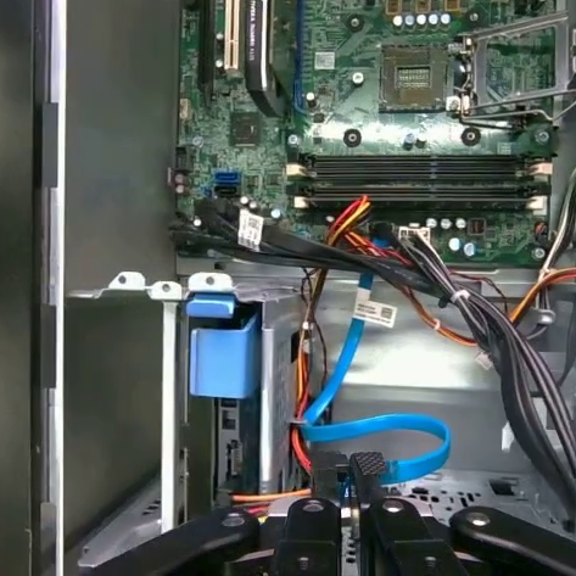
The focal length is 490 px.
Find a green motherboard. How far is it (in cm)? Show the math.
Location: (369, 126)
Edge pixels: (179, 129), (552, 129)
Span in pixels = 552 - 179 = 373 px
True span ≈ 24.2 cm
Distance from the camera = focal length · true span / span in pixels = 490 · 24.2 / 373 = 31.8 cm
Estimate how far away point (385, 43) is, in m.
0.311
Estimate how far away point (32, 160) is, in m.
0.176
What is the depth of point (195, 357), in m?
0.185
